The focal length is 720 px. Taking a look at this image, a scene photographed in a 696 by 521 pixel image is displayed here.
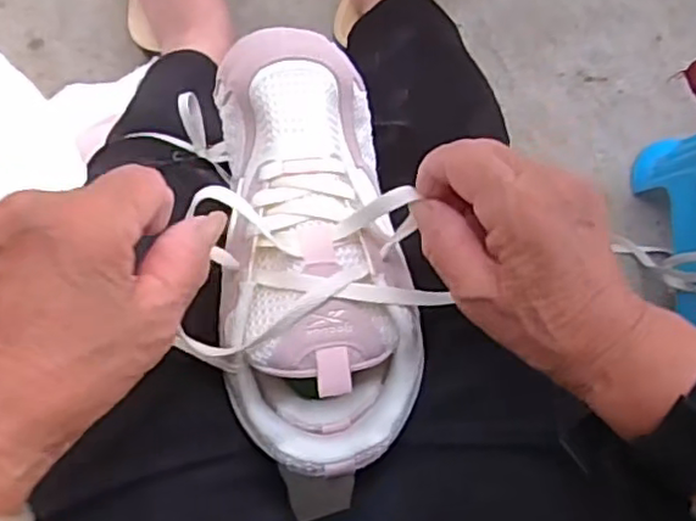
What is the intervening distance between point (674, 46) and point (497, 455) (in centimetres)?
60.7

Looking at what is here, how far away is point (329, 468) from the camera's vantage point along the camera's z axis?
0.35 metres

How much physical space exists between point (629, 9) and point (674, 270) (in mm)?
323

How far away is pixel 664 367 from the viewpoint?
27.2cm

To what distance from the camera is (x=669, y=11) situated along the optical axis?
0.79m

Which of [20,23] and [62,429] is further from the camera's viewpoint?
[20,23]

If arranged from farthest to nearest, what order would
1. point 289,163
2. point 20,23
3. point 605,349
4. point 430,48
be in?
point 20,23 → point 430,48 → point 289,163 → point 605,349

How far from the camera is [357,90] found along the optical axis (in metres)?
0.40

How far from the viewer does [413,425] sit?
1.230ft

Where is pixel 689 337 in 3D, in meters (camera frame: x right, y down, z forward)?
(0.136, 0.031, 0.286)

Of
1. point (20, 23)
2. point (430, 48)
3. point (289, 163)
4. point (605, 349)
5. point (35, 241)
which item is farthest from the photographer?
point (20, 23)

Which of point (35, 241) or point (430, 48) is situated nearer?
point (35, 241)

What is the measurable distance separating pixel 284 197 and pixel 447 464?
6.19 inches

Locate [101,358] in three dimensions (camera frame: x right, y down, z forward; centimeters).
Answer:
(-7.9, 3.1, 23.4)

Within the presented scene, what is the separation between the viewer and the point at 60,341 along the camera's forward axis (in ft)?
0.74

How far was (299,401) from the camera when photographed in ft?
1.24

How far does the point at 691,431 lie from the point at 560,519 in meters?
0.10

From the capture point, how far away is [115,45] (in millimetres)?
733

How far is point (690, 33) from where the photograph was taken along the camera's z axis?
779 mm

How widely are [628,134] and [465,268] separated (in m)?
0.55

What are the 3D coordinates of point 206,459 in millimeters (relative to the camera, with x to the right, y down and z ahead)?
(-68, 96, 351)

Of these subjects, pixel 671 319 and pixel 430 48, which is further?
pixel 430 48

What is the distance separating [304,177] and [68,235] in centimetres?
14.8
